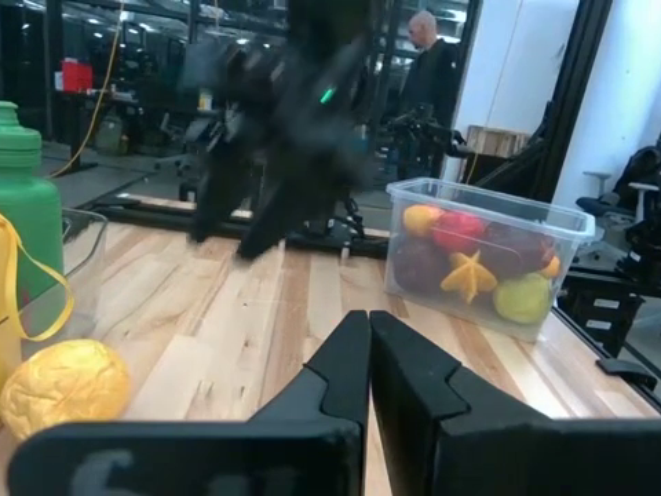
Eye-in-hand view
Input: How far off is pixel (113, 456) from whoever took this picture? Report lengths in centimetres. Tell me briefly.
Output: 3.5 cm or so.
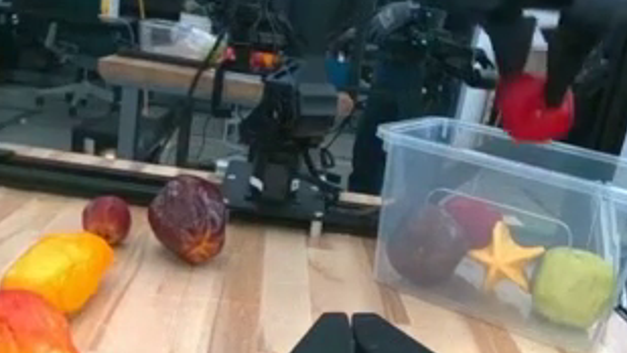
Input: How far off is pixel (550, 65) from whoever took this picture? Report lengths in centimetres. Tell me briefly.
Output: 55.7 cm or so.
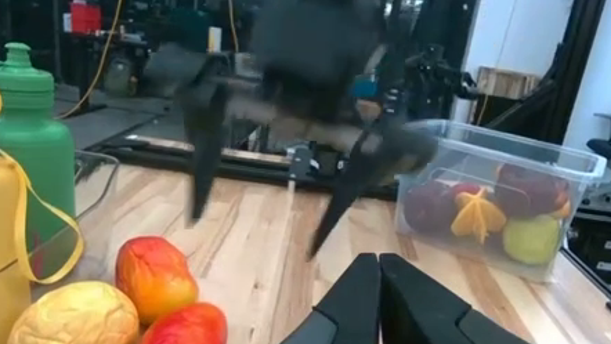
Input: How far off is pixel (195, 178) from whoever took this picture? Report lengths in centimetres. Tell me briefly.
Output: 28.3 cm or so.
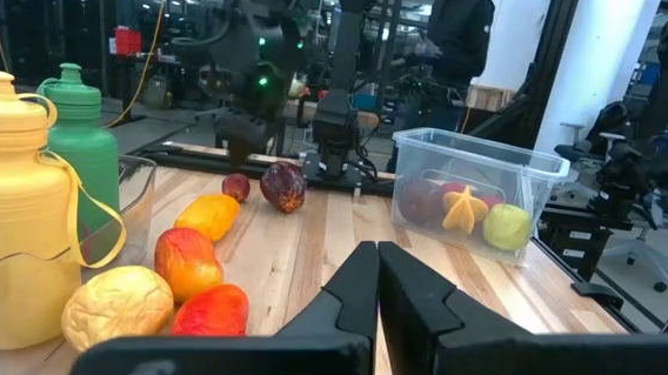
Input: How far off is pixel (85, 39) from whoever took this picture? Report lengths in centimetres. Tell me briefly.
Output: 433.5 cm or so.
